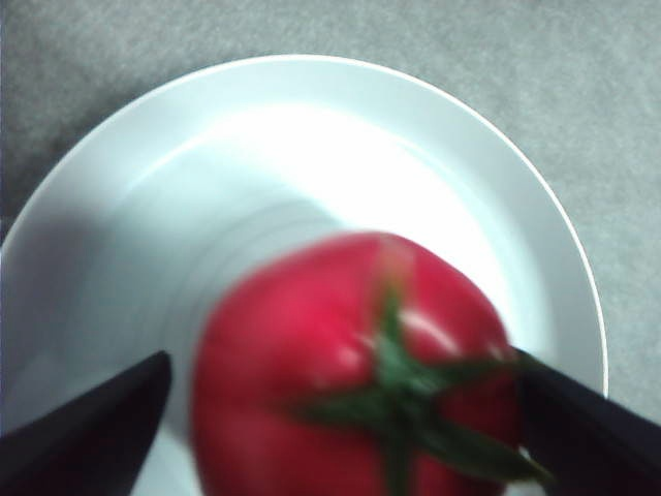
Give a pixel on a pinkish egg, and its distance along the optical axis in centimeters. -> I'd need a view that shows the pinkish egg, and this one doesn't.
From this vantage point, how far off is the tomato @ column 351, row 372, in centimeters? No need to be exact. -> The depth of the tomato @ column 351, row 372 is 9 cm.
